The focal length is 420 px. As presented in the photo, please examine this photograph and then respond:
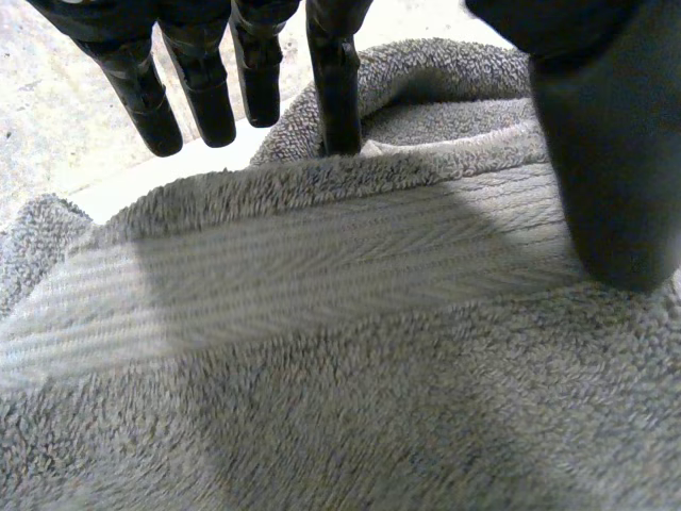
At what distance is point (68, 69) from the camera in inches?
21.77

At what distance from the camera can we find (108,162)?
2.000 feet

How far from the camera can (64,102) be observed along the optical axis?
1.845 feet

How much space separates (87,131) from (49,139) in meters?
0.049

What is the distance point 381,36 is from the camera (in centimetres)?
75.7

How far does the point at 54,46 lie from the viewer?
1.767 ft

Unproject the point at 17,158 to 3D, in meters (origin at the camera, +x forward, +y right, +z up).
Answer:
(0.556, -0.436, 0.136)

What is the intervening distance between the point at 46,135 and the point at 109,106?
0.295 ft

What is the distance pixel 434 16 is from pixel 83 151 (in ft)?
2.179

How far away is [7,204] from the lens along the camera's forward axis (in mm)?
567

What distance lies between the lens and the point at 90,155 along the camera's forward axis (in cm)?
59.7

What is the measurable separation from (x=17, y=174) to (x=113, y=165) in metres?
0.117

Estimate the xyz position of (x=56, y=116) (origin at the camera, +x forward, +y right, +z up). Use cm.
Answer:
(56.3, -38.7, 19.4)

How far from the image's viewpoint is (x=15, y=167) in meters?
0.559

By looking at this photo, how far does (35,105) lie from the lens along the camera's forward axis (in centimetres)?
54.8

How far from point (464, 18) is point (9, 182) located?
837 millimetres

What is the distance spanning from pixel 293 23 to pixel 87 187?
0.409 m

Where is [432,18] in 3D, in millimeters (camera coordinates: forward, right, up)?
(796, 175, 462)
